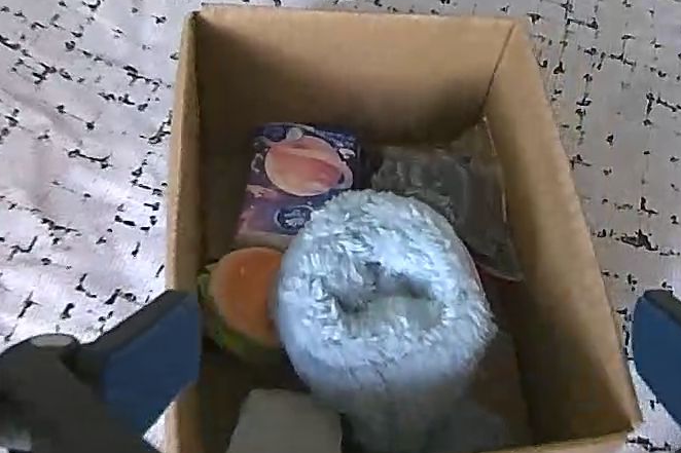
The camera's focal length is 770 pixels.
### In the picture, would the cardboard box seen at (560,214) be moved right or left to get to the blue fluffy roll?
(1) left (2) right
(1)

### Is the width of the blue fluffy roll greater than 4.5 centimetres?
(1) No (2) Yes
(2)

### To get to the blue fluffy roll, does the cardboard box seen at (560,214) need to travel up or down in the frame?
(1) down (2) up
(1)

